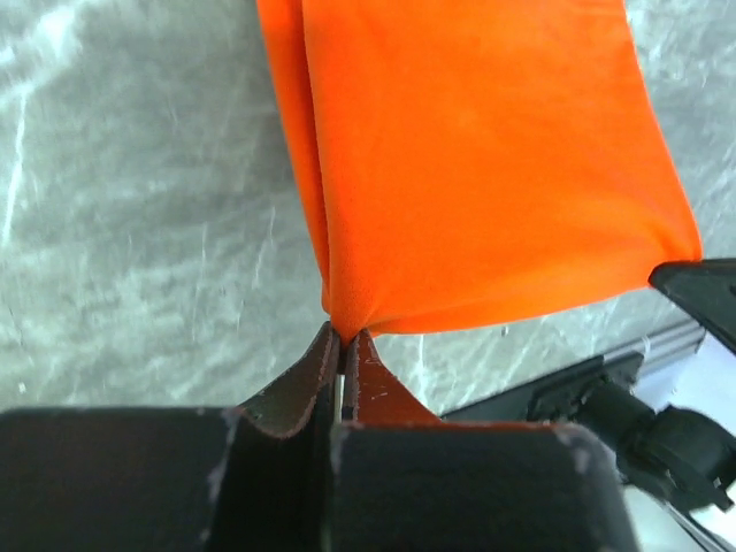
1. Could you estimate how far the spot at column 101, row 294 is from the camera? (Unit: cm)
20.0cm.
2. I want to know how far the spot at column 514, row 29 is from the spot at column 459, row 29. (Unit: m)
0.033m.
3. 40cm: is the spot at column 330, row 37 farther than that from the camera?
No.
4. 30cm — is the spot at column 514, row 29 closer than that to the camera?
Yes.
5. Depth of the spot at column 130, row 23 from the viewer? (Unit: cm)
16.3cm.
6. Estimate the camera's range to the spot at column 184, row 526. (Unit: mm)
29mm.
